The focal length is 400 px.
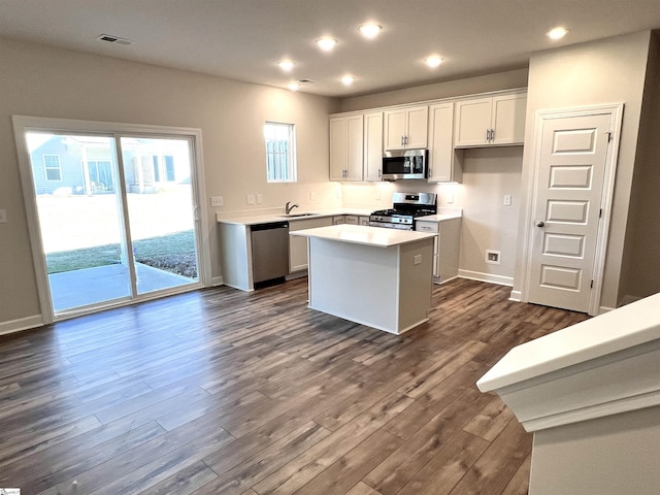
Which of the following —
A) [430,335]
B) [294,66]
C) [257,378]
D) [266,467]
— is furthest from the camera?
[294,66]

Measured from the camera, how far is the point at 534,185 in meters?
4.38

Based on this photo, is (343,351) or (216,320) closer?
(343,351)

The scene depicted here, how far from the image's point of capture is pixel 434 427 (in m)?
2.40

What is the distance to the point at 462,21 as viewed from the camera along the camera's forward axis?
336cm

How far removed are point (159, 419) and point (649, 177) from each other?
5093 millimetres

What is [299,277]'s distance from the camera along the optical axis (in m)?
6.01

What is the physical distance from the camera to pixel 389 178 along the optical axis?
19.8 feet

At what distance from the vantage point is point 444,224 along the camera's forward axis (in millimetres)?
5316

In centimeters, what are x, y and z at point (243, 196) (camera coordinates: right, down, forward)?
(-123, -73, 572)

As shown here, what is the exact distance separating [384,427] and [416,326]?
1.65 metres

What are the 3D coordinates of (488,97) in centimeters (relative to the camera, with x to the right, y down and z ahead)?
(195, -185, 493)

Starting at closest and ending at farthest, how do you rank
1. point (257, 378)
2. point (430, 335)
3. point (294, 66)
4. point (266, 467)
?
1. point (266, 467)
2. point (257, 378)
3. point (430, 335)
4. point (294, 66)

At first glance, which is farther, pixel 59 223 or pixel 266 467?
pixel 59 223

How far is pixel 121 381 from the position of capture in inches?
118

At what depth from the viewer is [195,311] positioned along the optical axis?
448 centimetres

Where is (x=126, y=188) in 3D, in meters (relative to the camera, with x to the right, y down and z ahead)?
(-2.35, -0.68, 4.61)

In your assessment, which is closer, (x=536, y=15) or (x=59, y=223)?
(x=536, y=15)

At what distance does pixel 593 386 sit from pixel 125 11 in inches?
148

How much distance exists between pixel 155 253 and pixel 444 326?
3.59 meters

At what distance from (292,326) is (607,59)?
158 inches

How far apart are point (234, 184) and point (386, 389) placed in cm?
376

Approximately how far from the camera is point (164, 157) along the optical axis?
4.93m
